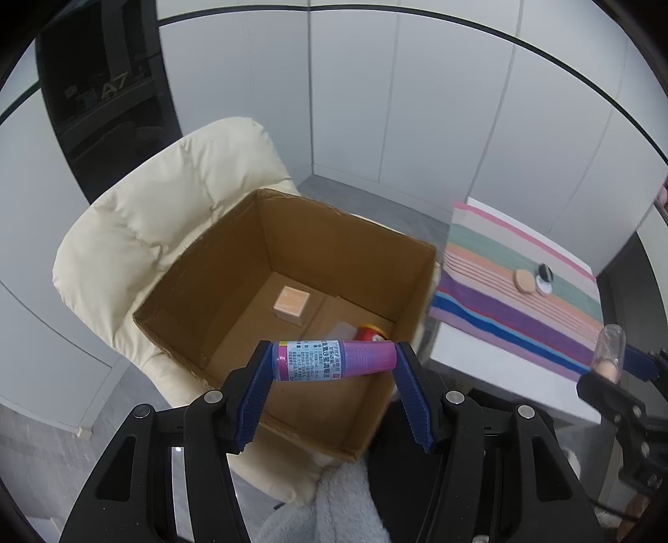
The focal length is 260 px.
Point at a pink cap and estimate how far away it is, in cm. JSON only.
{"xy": [365, 357], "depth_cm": 11.2}
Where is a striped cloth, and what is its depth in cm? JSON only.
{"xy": [504, 249], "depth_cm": 55.8}
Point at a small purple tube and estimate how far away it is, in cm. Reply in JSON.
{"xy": [323, 359], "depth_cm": 10.9}
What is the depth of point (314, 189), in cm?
139.0
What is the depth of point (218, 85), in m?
0.63
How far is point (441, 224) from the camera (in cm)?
124.5
